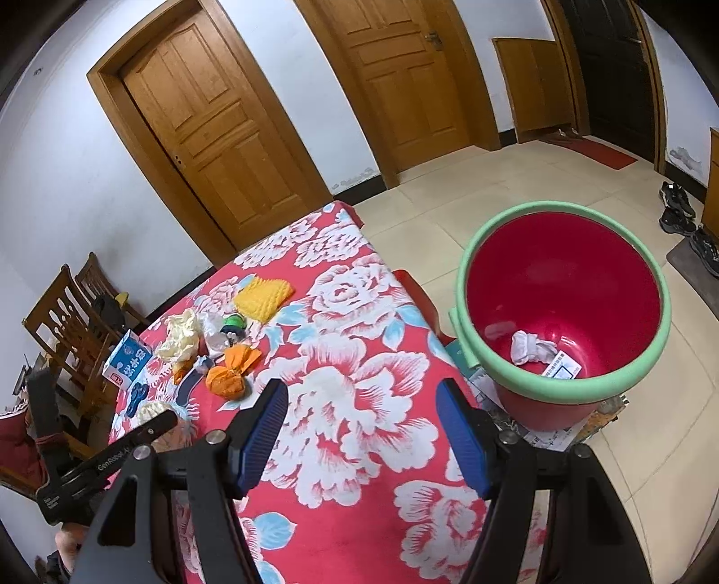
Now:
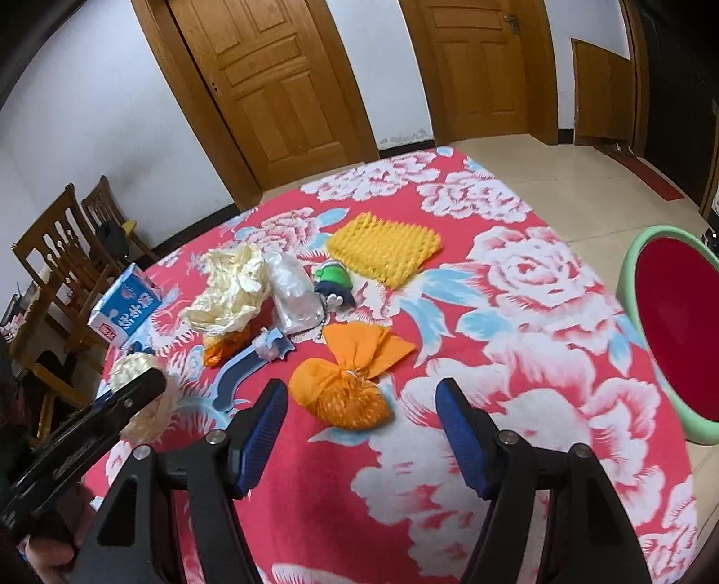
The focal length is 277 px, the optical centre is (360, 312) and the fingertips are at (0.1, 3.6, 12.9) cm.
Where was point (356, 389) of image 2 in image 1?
[229, 377]
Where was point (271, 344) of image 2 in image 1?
[201, 364]
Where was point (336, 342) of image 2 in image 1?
[227, 357]
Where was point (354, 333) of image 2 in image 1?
[234, 350]
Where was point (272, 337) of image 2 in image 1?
[202, 360]
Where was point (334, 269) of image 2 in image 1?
[233, 318]
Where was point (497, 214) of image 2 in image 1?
[338, 255]
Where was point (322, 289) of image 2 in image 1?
[224, 330]
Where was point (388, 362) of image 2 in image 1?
[249, 363]
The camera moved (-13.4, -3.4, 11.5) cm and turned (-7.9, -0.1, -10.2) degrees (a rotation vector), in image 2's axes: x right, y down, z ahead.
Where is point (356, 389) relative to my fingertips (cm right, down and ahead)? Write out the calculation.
Same point in image 1: (229, 377)
Lens distortion: too large to triangulate
Estimated depth ~ 13.8 cm
Right of the camera = (x - centre x) * depth / focal length = (356 - 360) * 13.8 / 277 = -0.2 cm
Down from the camera = (y - centre y) * depth / focal length = (389 - 312) * 13.8 / 277 = 3.8 cm
Offset = (right, down, depth) - fingertips = (-0.2, 3.8, 13.8) - (0.1, 3.6, 12.9) = (-0.3, 0.2, 0.9) cm
Between the fingers? maybe
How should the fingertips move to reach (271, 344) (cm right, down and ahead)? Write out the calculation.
Same point in image 1: (201, 364)
Lens distortion: too large to triangulate
Estimated depth ~ 17.3 cm
Right of the camera ~ -5.8 cm
Down from the camera ~ 2.1 cm
Offset = (right, down, depth) - fingertips = (-5.8, 2.1, 17.3) - (0.1, 3.6, 12.9) = (-5.9, -1.5, 4.4) cm
Between the fingers? no
